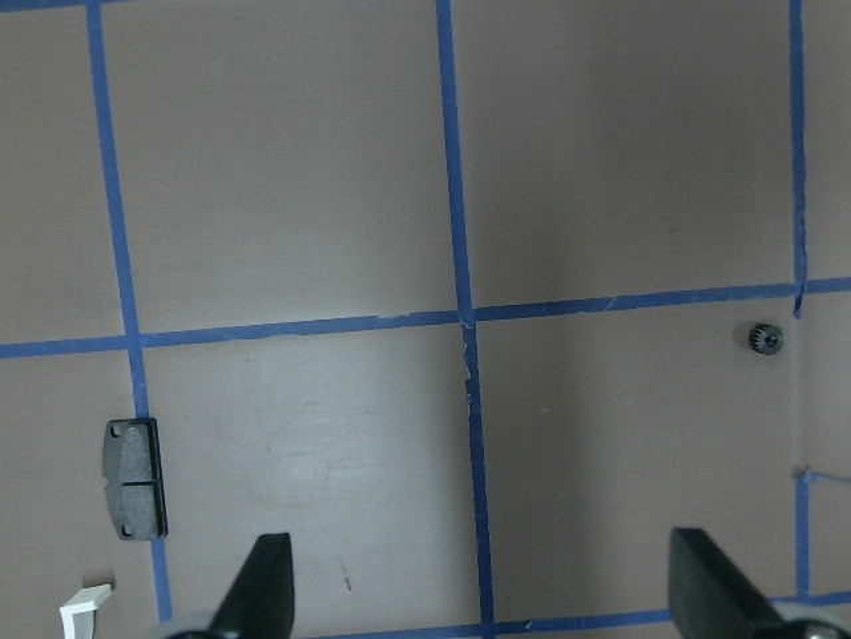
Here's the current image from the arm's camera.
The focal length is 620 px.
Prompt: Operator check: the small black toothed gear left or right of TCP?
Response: right

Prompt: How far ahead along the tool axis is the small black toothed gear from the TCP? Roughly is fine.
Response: 29 cm

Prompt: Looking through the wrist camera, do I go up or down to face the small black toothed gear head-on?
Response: up

